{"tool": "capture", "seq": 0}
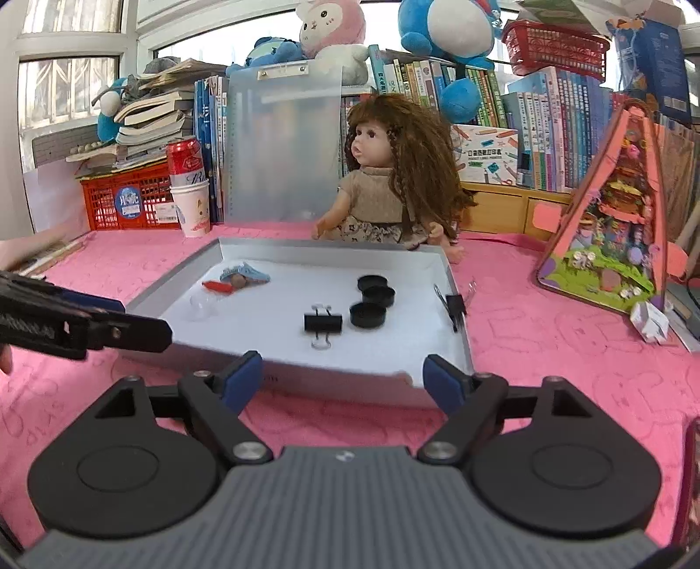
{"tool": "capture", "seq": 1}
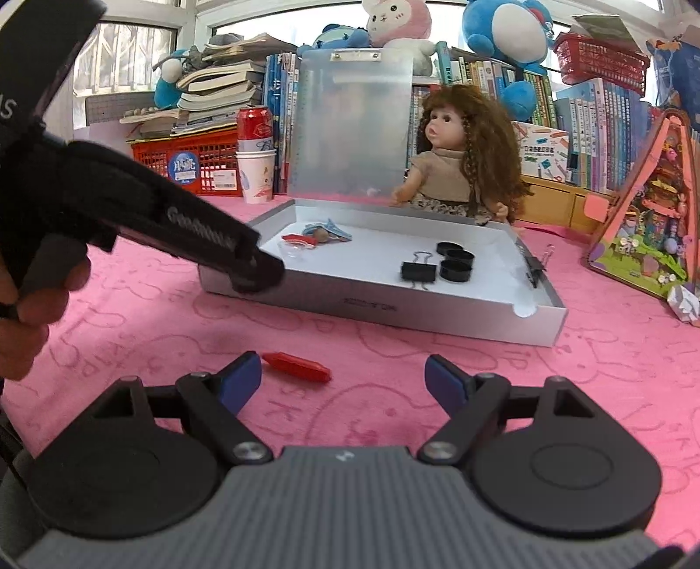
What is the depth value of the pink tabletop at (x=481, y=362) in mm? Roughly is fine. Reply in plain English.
Relative to the camera, the pink tabletop at (x=481, y=362) sits at a depth of 204 millimetres.
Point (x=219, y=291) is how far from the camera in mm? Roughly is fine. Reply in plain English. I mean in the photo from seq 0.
Relative to the camera, point (x=219, y=291) sits at a depth of 349 millimetres.
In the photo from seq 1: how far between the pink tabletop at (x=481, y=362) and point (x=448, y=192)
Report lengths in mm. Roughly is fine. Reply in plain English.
In the real scene, the pink tabletop at (x=481, y=362) and point (x=448, y=192) are separated by 327 millimetres, point to point.
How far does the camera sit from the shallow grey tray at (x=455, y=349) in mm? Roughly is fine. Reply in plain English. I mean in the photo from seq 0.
The shallow grey tray at (x=455, y=349) is at a depth of 251 millimetres.
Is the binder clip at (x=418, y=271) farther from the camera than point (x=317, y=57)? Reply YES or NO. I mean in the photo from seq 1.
NO.
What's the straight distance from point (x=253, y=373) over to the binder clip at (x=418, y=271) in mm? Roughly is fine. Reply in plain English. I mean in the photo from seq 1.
The straight-line distance between point (x=253, y=373) and the binder clip at (x=418, y=271) is 212 millimetres.
